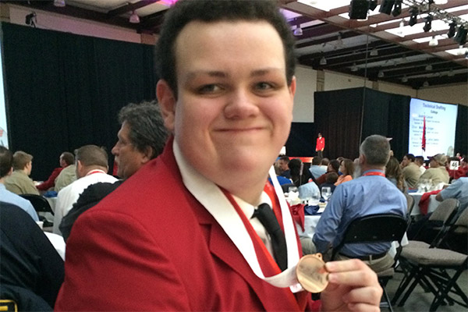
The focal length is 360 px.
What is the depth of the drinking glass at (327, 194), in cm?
438.7
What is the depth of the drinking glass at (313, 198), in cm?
429.3
